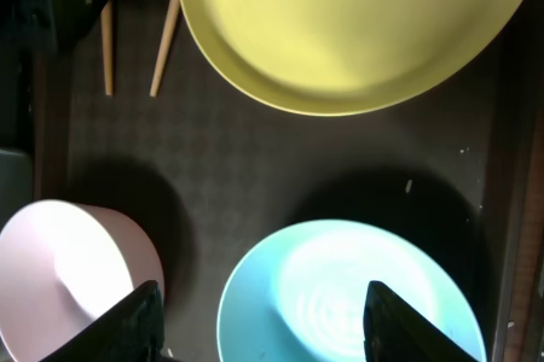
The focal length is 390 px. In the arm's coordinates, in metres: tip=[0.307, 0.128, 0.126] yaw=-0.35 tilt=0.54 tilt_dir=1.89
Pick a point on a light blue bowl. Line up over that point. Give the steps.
Light blue bowl: pixel (271, 358)
Going straight down, the gripper lands at: (340, 234)
Error right in the picture ≈ -0.035 m
Error up in the picture ≈ -0.069 m
Picture right, in the arm's axes = (cos(yaw), sin(yaw)) = (cos(-0.35), sin(-0.35)) = (0.939, -0.343)
Picture up, in the arm's axes = (-sin(yaw), cos(yaw)) = (0.343, 0.939)
Move = error right * picture right + error up * picture up = -0.035 * (0.939, -0.343) + (-0.069) * (0.343, 0.939) = (-0.057, -0.053) m
Target = tip + move = (0.307, 0.128) + (-0.057, -0.053) = (0.250, 0.075) m
Length of the move = sqrt((-0.057)^2 + (-0.053)^2) = 0.078 m
Already lined up (within 0.02 m)? 0.078 >= 0.02, so no
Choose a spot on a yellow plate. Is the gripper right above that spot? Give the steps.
Yellow plate: pixel (333, 34)
Going straight down, the gripper lands at: (340, 234)
Error right in the picture ≈ -0.005 m
Error up in the picture ≈ 0.109 m
Picture right, in the arm's axes = (cos(yaw), sin(yaw)) = (cos(-0.35), sin(-0.35)) = (0.939, -0.343)
Picture up, in the arm's axes = (-sin(yaw), cos(yaw)) = (0.343, 0.939)
Move = error right * picture right + error up * picture up = -0.005 * (0.939, -0.343) + 0.109 * (0.343, 0.939) = (0.033, 0.104) m
Target = tip + move = (0.307, 0.128) + (0.033, 0.104) = (0.340, 0.232) m
Length of the move = sqrt(0.033^2 + 0.104^2) = 0.109 m
Lined up (within 0.02 m)? 0.109 >= 0.02, so no
